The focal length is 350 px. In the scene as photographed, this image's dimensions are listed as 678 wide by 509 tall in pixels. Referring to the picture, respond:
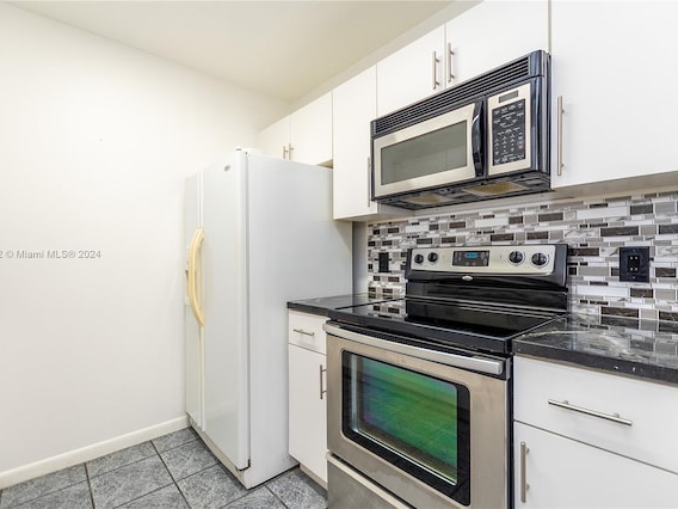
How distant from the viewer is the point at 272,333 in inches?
71.0

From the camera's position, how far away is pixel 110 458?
1.98 metres

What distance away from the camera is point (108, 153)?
81.0 inches

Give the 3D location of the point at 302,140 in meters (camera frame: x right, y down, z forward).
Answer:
(-0.23, -0.72, 2.22)

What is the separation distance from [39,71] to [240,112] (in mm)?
1177

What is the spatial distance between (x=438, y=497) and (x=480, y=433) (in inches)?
11.8

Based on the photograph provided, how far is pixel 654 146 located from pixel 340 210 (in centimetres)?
130

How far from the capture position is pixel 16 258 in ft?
5.81

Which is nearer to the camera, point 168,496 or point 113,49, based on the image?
point 168,496

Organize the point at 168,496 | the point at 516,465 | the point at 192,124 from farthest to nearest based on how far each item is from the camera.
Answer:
the point at 192,124 → the point at 168,496 → the point at 516,465

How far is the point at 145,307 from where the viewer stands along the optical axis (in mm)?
2183

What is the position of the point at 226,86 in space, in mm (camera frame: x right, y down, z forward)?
(-831, -1231, 2573)

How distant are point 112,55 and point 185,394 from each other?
2160 millimetres

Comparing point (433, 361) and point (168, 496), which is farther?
point (168, 496)

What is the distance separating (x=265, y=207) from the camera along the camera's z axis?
1.76 metres

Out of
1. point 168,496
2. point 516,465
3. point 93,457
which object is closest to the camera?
point 516,465

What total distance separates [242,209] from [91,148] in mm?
1092

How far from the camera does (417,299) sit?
1846 millimetres

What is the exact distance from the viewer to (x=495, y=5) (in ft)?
4.37

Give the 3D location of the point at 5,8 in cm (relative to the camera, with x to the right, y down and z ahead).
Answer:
(-169, -124, 174)

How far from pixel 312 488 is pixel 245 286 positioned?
1.03 metres

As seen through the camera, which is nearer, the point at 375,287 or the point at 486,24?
the point at 486,24

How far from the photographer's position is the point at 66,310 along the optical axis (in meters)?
1.91
